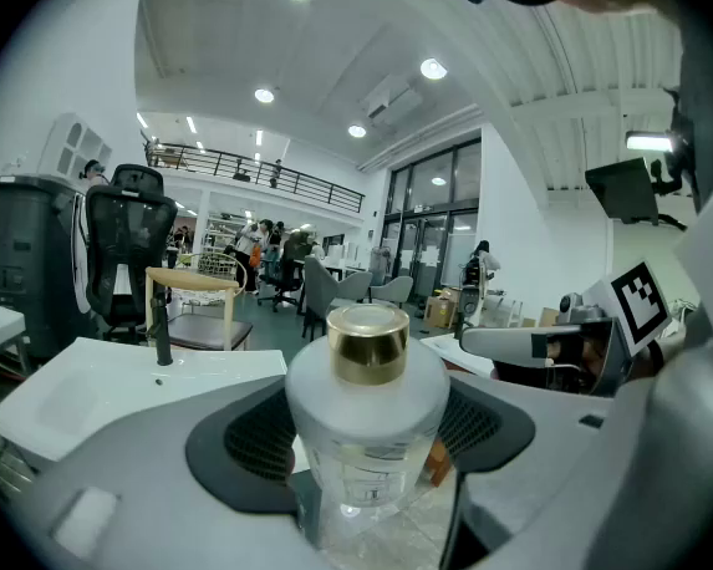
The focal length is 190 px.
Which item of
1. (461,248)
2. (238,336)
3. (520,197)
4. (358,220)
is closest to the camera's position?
(238,336)

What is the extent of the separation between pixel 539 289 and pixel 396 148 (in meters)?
5.335

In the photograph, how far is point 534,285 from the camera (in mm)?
2309

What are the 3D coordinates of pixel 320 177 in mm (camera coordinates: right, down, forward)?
(-1278, -3720, 5963)

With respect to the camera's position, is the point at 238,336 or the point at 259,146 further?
the point at 259,146

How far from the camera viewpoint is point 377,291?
181.9 cm

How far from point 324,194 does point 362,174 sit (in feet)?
5.881

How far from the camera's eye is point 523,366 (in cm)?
11.9

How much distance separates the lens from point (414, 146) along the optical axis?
15.261 ft

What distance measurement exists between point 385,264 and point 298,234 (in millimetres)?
3373

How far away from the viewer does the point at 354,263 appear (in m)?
6.806

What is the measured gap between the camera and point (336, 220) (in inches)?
250.96

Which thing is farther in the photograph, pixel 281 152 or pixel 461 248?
pixel 281 152

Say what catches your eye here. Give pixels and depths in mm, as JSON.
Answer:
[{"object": "bottle", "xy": [367, 405], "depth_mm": 54}, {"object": "gold cap", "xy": [367, 341], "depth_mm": 54}]

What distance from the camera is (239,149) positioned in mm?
5093

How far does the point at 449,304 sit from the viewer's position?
10.048 feet

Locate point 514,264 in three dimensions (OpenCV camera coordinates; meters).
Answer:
(2.677, -0.352, 2.592)

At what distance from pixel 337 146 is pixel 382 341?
7.470m
